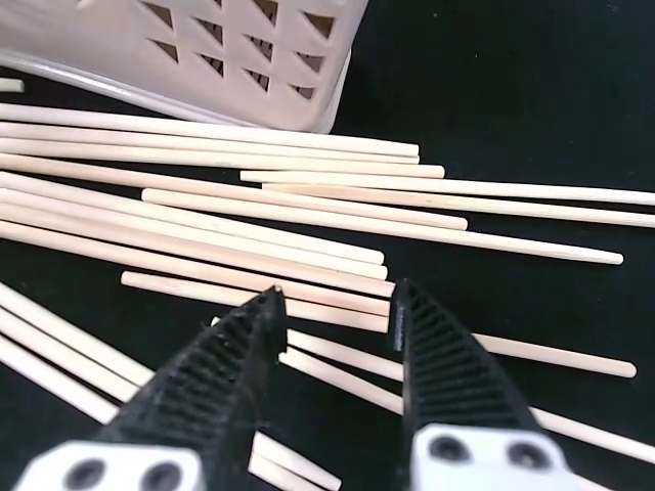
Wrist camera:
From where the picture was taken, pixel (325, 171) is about 18.4 centimetres away.
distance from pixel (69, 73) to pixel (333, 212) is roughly 11.6 centimetres
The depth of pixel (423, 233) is 18.3 centimetres.
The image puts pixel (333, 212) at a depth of 18.0 centimetres.
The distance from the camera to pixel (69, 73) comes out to 18.1 centimetres.
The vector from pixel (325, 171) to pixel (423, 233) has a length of 4.6 centimetres.
